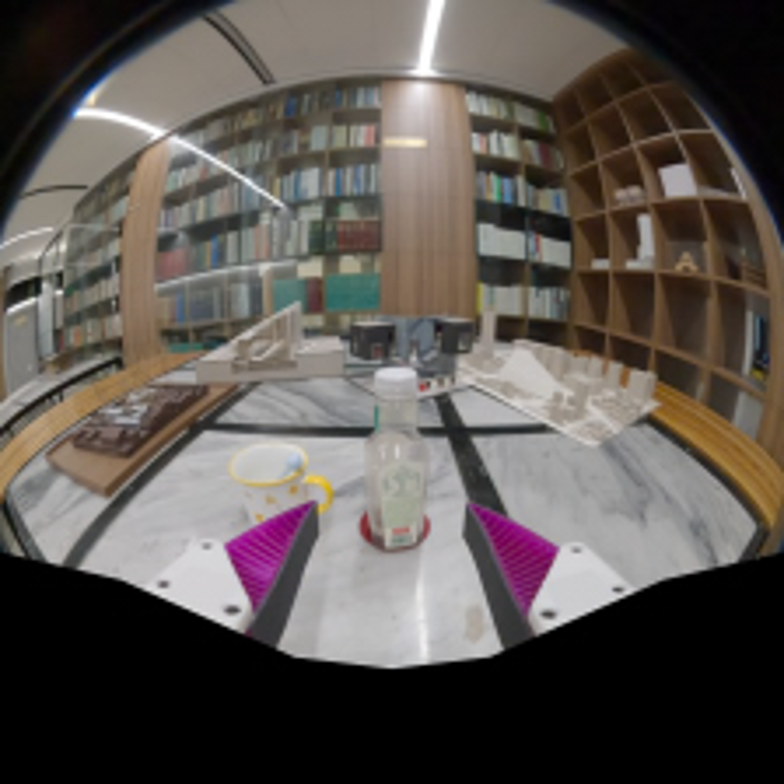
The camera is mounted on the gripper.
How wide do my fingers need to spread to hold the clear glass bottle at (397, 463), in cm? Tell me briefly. Best guess: 6.1 cm.
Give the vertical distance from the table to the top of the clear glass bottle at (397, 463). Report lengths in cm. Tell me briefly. It reaches 20.8 cm.
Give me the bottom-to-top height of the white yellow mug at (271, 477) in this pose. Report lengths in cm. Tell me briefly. Its top is 10.5 cm up.
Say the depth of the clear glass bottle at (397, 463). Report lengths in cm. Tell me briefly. It's 28.0 cm away.
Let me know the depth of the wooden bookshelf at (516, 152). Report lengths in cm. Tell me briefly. It's roughly 189.3 cm from the lens.
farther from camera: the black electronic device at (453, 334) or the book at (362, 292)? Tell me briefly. The book, it's more distant.
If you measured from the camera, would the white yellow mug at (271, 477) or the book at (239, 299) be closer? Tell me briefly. It looks like the white yellow mug is nearer.
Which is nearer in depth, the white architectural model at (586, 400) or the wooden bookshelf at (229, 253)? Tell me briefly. The white architectural model is the nearer one.
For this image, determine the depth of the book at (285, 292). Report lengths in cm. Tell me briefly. Approximately 232.1 cm.
